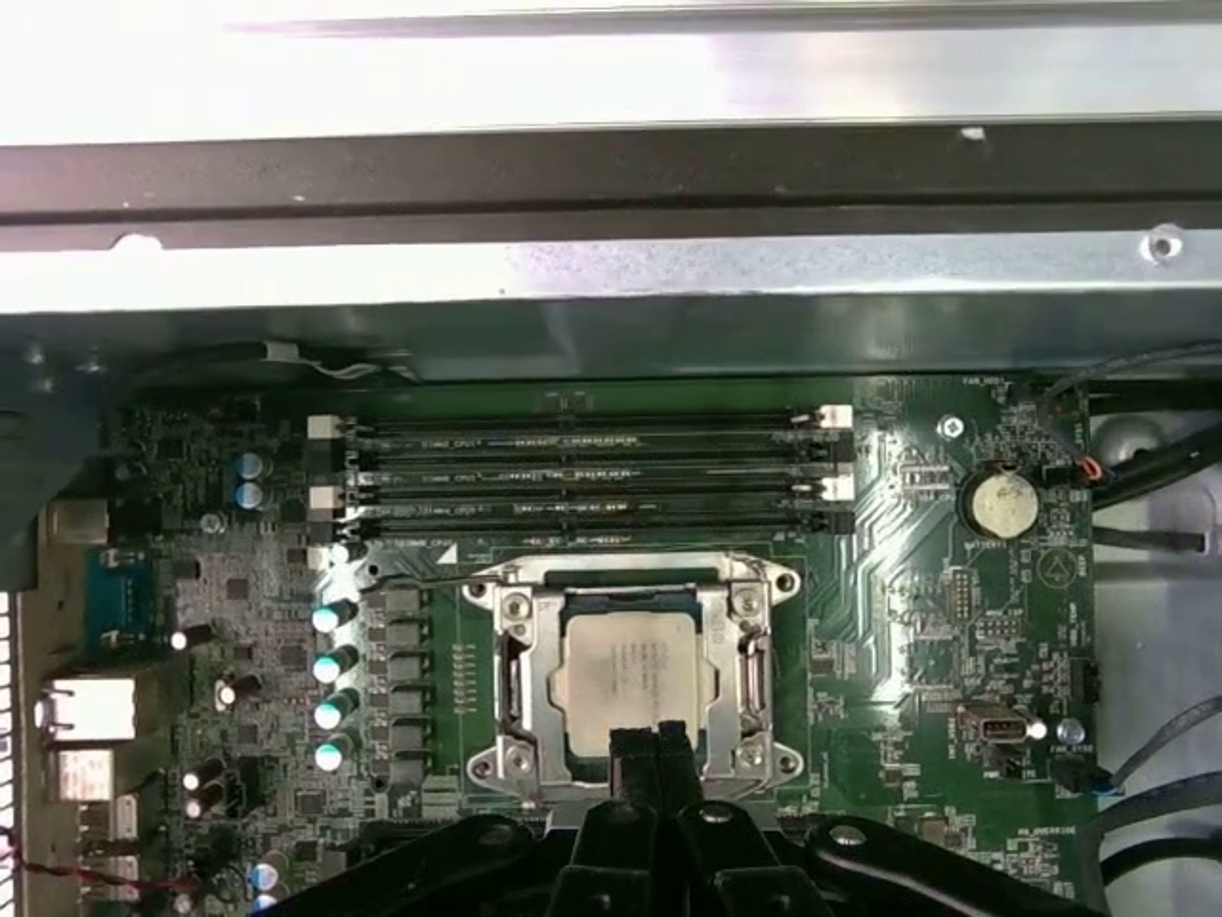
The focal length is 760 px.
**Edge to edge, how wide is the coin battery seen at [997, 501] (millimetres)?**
~23 mm

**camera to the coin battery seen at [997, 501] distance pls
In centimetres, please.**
~22.6 cm

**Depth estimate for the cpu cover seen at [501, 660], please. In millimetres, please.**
~226 mm

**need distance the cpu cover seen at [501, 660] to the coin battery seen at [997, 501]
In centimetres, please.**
~15.6 cm

